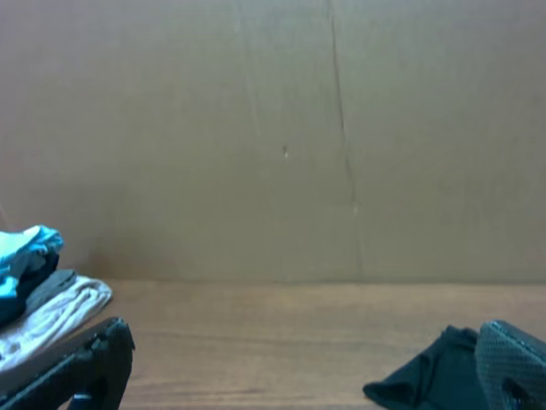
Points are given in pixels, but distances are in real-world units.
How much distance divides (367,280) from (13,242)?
626mm

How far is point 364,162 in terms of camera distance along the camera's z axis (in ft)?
1.912

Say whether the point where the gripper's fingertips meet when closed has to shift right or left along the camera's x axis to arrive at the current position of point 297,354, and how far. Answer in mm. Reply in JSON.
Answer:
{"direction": "right", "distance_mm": 27}

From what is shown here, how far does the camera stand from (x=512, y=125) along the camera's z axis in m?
0.494

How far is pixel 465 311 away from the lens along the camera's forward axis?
52.4 centimetres

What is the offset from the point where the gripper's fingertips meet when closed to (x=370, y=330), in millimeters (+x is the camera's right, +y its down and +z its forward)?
(135, 149, 434)

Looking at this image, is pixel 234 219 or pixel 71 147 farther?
pixel 71 147

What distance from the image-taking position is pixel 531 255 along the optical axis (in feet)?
1.794

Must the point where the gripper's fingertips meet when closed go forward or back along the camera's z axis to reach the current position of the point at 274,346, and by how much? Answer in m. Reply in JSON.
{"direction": "forward", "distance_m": 0.443}

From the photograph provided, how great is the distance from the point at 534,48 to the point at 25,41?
0.833 m

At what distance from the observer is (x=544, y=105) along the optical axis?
47.3 cm

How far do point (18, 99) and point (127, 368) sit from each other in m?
0.839

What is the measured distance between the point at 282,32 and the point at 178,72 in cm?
19.1

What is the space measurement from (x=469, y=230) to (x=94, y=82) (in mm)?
694

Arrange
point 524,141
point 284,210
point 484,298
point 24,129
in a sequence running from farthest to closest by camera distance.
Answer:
point 24,129
point 284,210
point 484,298
point 524,141

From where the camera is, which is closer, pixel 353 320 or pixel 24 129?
pixel 353 320

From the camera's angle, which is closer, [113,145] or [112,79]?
[112,79]

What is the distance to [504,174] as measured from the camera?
521mm

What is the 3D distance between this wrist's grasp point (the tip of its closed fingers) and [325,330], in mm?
485

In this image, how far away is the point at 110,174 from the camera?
2.468ft

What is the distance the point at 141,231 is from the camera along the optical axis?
2.572 feet

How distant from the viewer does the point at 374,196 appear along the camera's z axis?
1.961 feet

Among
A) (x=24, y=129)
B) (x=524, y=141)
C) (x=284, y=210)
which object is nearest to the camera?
(x=524, y=141)

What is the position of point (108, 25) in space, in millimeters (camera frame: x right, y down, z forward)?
(-273, -300, 637)

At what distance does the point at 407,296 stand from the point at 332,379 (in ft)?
0.690

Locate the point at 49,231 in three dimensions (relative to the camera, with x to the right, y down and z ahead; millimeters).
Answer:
(-421, 51, 732)

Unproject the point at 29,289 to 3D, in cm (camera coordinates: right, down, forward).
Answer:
(-41.5, 14.5, 66.4)
